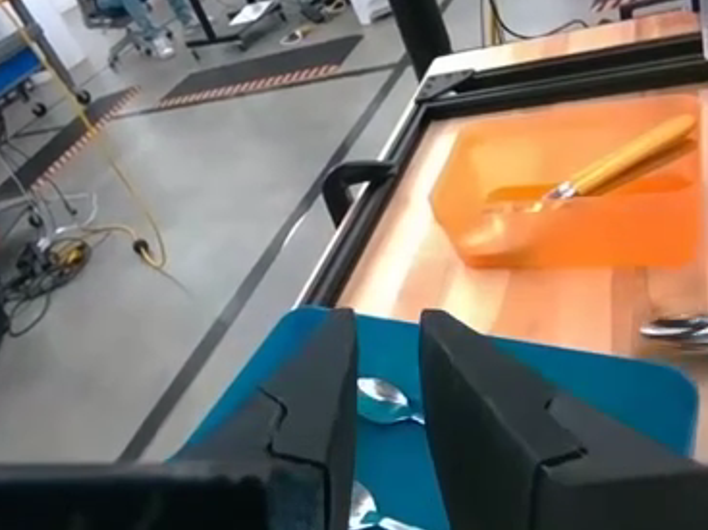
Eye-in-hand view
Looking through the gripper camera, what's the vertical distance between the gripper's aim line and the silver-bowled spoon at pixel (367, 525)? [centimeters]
Down: 22.5 centimetres
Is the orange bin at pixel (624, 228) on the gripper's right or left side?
Right
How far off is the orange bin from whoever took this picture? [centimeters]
About 42.0 centimetres
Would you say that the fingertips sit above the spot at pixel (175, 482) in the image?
Yes
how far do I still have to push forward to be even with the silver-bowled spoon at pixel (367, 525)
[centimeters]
About 17.7 centimetres
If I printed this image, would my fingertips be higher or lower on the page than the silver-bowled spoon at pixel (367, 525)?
Higher
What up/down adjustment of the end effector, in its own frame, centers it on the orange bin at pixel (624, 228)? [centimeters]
Down: 9.0 centimetres
